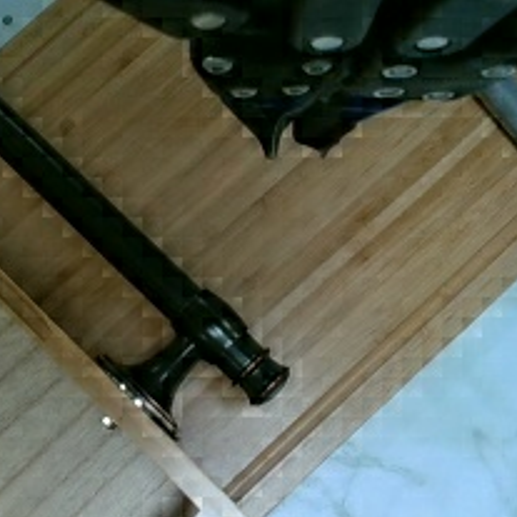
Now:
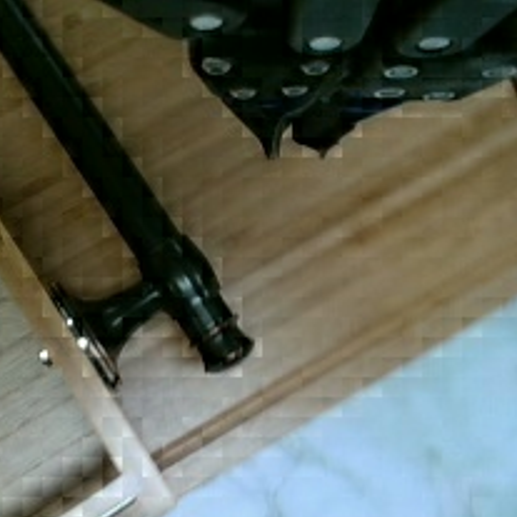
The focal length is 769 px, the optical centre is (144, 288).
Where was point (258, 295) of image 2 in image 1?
[284, 325]
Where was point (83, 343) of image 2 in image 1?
[139, 402]
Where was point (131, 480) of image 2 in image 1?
[209, 515]
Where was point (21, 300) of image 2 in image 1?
[75, 377]
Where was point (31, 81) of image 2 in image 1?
[43, 186]
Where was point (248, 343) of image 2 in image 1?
[284, 371]
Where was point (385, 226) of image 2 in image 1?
[383, 238]
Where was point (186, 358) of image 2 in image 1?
[231, 397]
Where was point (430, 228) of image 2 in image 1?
[424, 231]
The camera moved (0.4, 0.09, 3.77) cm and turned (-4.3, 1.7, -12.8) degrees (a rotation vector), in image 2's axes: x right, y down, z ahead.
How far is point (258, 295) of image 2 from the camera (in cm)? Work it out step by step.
Same point in image 1: (284, 325)
Lens distortion: small
With the camera's turn undone = (284, 325) rotated by (4.3, -1.7, 12.8) degrees = (255, 295)
Disparity in x = 255 − 258 = -3 px, too small to triangulate
Depth ≈ 38.0 cm
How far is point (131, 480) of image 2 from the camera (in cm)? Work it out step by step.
Same point in image 1: (209, 515)
Lens distortion: small
With the camera's turn undone = (209, 515) rotated by (4.3, -1.7, 12.8) degrees = (141, 460)
Disparity in y = 460 − 480 = -20 px
Pixels from centre = 460 − 288 = 172 px
Depth = (focal length × move down − pixels from centre × move ahead) / disparity = (769 × 0.09 − 172 × 3.77) / (-20) = (69.21 − 648.44) / (-20) = -579.23 / (-20) = 29.0 cm
